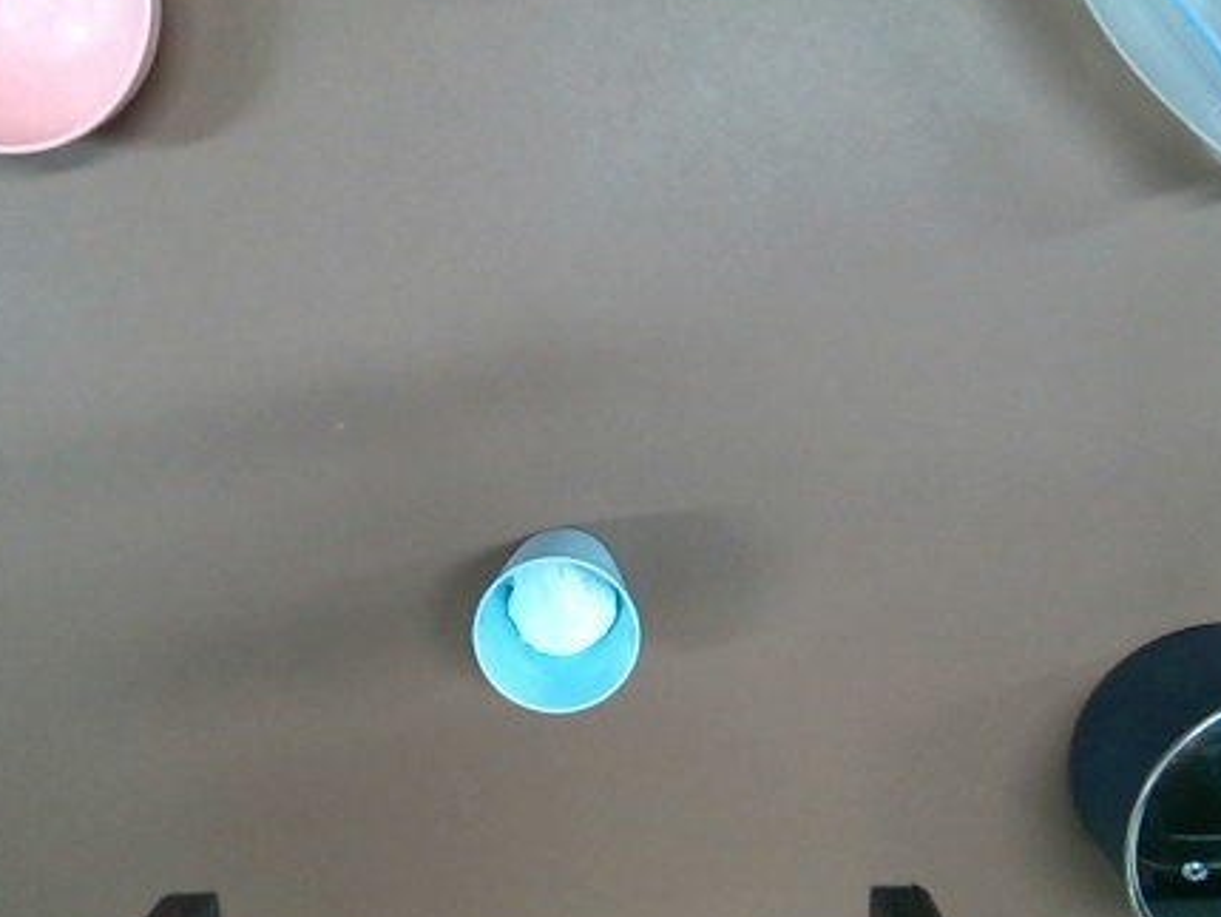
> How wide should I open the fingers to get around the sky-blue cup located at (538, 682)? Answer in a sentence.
The sky-blue cup located at (538, 682) has a width of 8.3 centimeters.
